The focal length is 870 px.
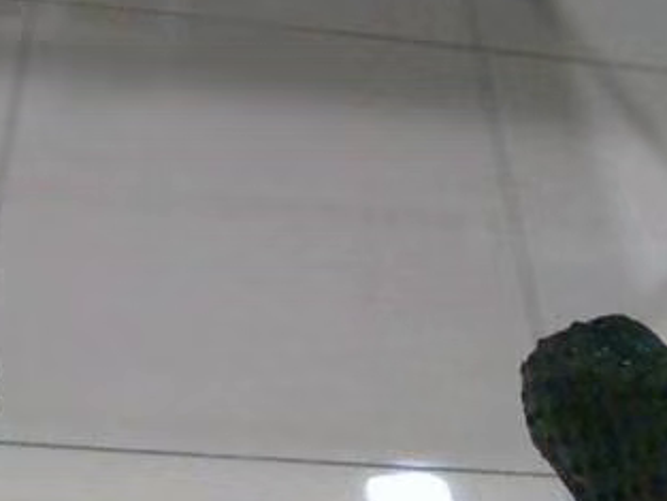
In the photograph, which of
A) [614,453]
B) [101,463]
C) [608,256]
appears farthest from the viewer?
[608,256]

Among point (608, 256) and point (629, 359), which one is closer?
point (629, 359)

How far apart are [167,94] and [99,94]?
0.248 ft

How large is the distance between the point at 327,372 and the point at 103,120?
36.4cm

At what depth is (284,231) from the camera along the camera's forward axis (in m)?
0.893

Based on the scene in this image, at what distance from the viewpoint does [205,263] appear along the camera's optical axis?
855 mm

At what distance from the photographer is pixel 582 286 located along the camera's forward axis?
3.094 ft

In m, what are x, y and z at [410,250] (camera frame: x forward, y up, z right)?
(0.914, -0.001, 0.075)

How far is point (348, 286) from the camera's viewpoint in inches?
34.52

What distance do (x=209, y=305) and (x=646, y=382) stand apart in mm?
762

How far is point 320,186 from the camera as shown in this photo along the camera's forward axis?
0.931 meters

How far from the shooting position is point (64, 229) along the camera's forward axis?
838 mm

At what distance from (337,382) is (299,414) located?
51 millimetres

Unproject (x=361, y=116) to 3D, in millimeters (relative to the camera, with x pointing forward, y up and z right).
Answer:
(994, 151, 28)

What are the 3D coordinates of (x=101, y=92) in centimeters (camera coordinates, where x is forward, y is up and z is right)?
(93.4, 17.5, -25.8)

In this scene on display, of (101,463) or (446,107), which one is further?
(446,107)

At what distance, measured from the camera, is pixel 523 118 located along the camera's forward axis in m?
1.061

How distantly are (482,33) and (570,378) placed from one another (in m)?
1.081

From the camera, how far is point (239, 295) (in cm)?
84.6

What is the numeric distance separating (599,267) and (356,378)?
0.307 m

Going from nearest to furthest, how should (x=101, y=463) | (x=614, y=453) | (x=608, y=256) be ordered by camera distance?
(x=614, y=453) < (x=101, y=463) < (x=608, y=256)

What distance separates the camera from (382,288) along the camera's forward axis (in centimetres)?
88.4
